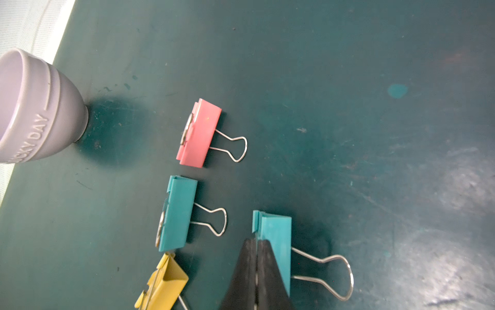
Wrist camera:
Operator: Need depth of the teal clip at column 276, row 235 from the camera. No need to be exact.
Robot: Somewhere near 9 cm.
Operator: Vertical misalignment, gripper frame, to the teal clip at column 276, row 235: how much and which way? No need to be exact.
Robot: Roughly 1 cm up.
Operator: Relative to the hand, does the teal clip at column 276, row 235 fall on the left or right?
Robot: Should be right.
